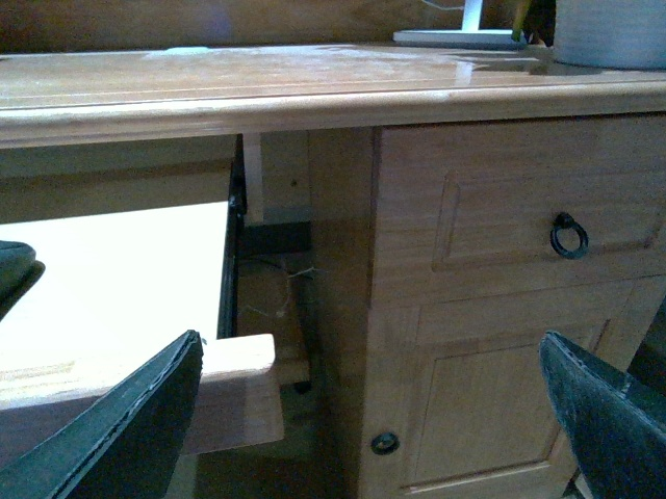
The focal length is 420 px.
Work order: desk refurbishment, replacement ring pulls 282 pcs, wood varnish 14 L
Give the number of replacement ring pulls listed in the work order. 282 pcs
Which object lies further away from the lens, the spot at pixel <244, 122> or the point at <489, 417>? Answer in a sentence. The point at <489, 417> is further away.
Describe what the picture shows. A robot's gripper fingers frame a wooden desk with a pulled-out drawer on the left, a drawer with a dark ring pull on the right, and a panel with a round dark knob below it.
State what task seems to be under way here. The gripper seems to be working around the desk's drawers, perhaps opening or closing one, though the exact task isn't clear.
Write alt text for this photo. A wooden desk with an open drawer on the left and a closed drawer above a cabinet door on the right.
